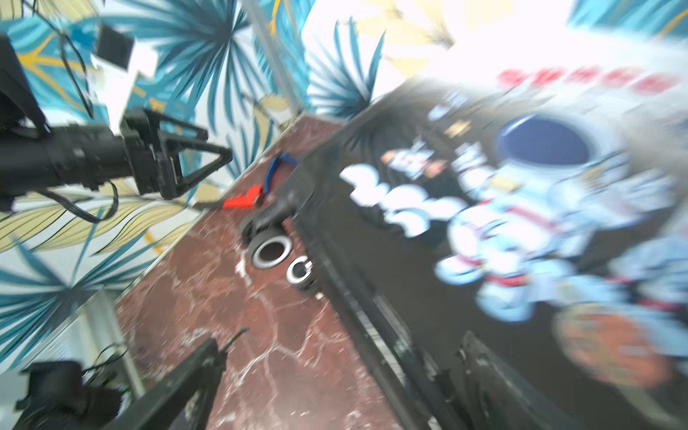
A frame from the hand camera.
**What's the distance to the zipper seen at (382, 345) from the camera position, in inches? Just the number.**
6.5

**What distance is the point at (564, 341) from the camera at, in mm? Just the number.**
139

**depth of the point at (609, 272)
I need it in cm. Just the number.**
14.9

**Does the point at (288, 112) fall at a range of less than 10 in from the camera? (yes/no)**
No

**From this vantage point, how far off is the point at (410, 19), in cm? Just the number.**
45.0

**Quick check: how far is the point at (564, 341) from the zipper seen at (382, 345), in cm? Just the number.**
10.2

